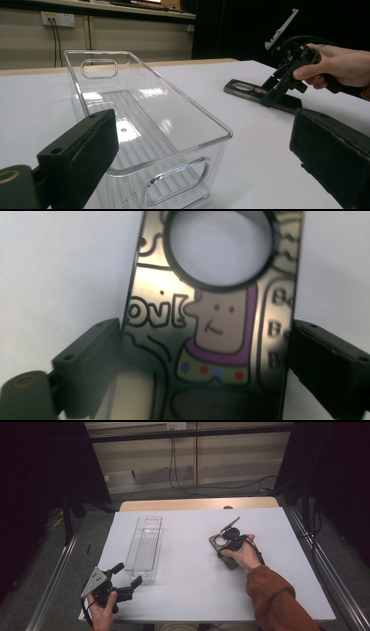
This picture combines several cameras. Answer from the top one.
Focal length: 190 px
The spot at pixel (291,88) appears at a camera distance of 34.3 cm.
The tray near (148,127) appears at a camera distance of 26.8 cm.
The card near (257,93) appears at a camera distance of 41.9 cm.
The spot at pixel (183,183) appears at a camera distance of 19.1 cm.
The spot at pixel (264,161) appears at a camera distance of 23.8 cm.
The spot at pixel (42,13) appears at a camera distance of 113.2 cm.
